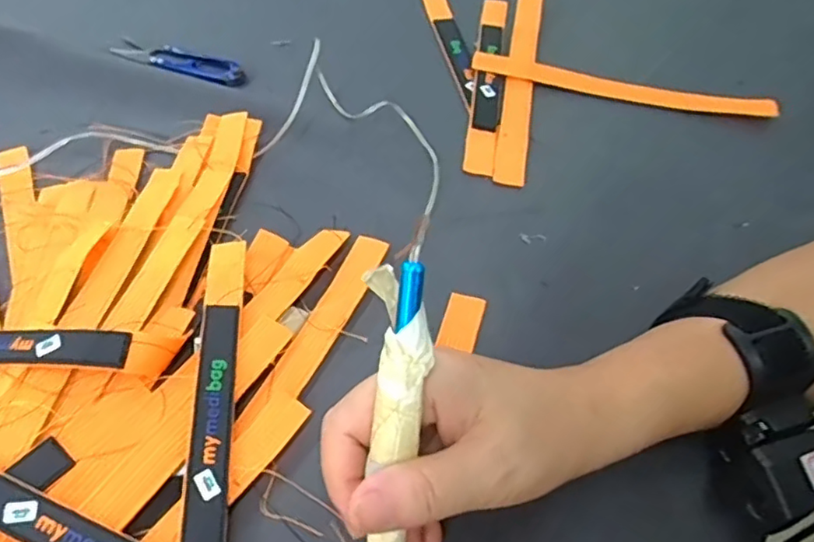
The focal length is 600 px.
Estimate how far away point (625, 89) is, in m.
0.46
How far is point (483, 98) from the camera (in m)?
0.47
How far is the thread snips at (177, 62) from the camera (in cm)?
48.0
